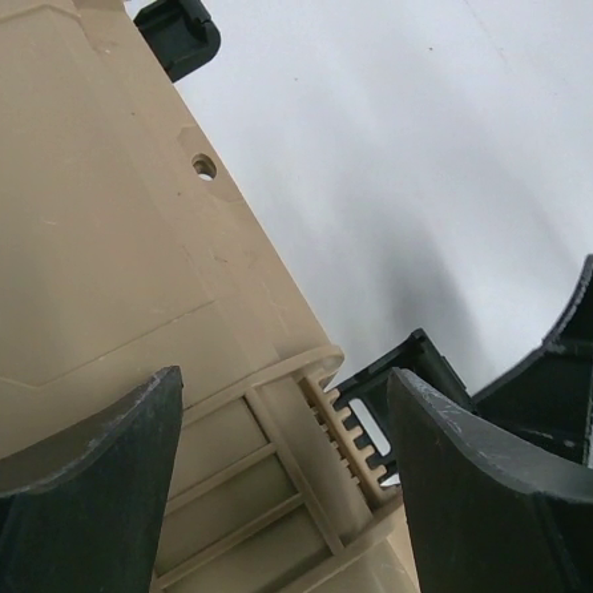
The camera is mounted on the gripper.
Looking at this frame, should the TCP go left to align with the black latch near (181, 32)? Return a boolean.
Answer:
true
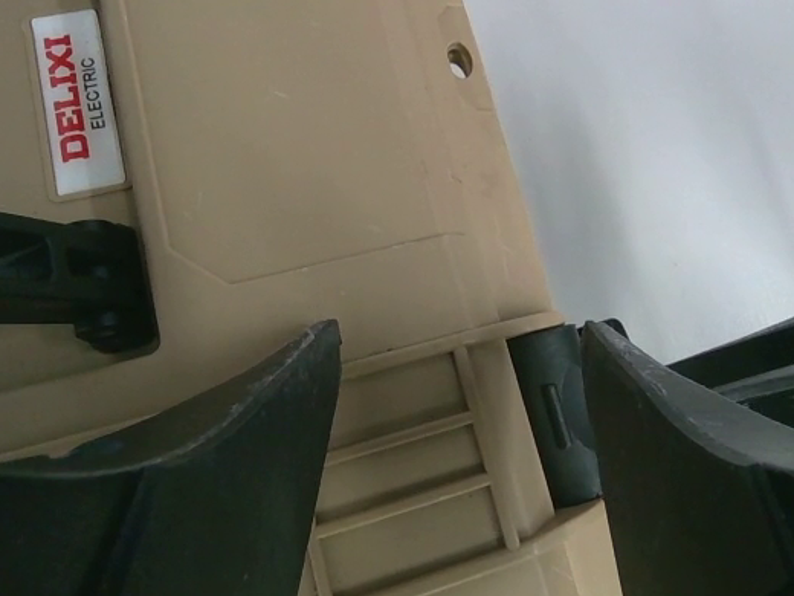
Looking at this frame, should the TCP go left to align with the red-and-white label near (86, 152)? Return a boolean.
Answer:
true
